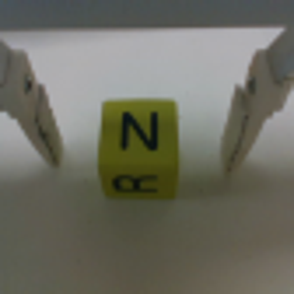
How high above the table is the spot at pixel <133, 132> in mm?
33 millimetres

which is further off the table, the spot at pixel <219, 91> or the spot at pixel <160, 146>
The spot at pixel <160, 146>

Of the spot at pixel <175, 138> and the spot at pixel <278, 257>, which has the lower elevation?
The spot at pixel <278, 257>

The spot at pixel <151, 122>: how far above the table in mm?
33 millimetres

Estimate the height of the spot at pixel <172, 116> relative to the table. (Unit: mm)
34 millimetres

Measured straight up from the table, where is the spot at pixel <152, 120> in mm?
33 millimetres

